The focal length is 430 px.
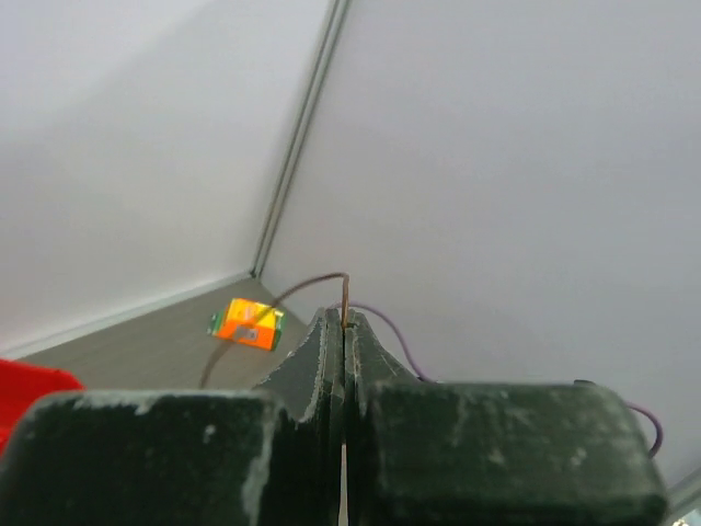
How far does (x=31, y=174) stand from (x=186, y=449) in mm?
772

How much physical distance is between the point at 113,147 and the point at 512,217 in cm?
70.3

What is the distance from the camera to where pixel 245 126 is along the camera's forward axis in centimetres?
90.3

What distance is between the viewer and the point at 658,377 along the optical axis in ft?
2.36

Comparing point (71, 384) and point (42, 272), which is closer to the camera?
point (71, 384)

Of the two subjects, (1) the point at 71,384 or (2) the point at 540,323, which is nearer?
(1) the point at 71,384

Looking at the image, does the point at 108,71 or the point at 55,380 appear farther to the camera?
the point at 55,380

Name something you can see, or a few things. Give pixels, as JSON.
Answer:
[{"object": "thin brown cable", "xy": [307, 282]}]

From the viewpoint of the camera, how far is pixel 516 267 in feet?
2.65

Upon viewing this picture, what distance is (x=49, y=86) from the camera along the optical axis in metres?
0.58

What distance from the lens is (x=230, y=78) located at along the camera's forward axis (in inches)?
31.70

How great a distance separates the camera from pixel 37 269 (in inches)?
28.42

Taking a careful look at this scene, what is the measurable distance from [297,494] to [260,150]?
0.99 meters

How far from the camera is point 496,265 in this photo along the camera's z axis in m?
0.83

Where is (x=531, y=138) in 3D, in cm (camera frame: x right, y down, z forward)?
(31.1, -21.9, 73.8)

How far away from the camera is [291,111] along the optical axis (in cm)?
97.9

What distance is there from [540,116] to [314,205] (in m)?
0.54

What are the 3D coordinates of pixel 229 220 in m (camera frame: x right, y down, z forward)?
(-0.293, -0.107, 1.033)
